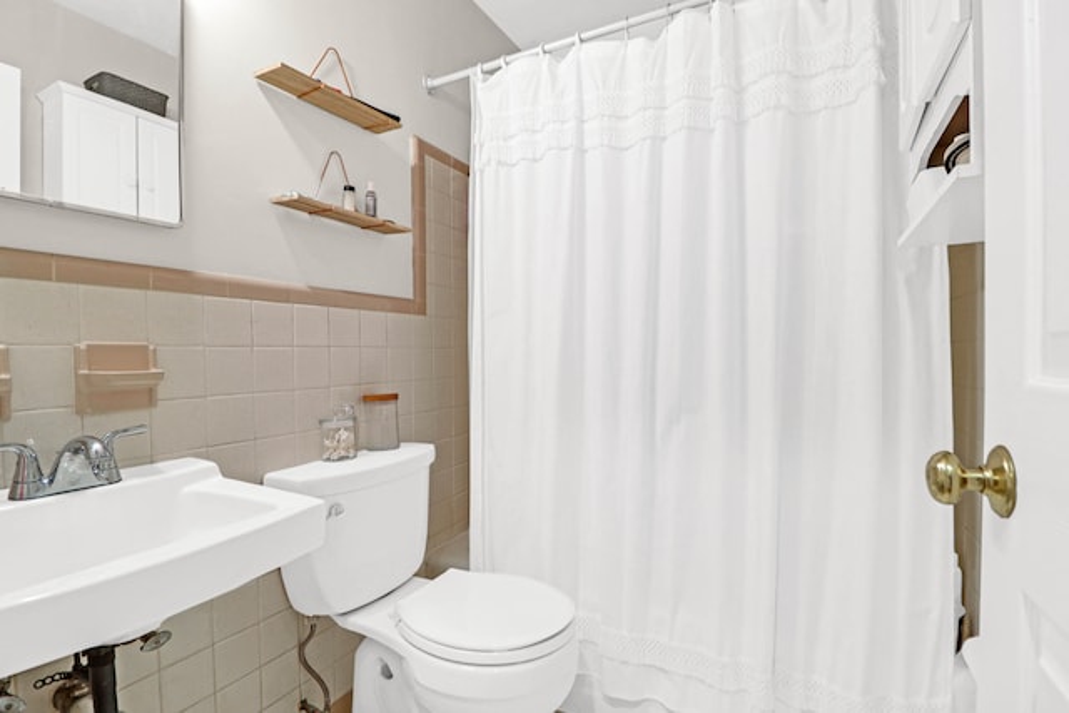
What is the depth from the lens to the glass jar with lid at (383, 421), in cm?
159.1
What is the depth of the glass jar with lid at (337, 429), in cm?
146.2
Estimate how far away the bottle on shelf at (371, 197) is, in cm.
156.6
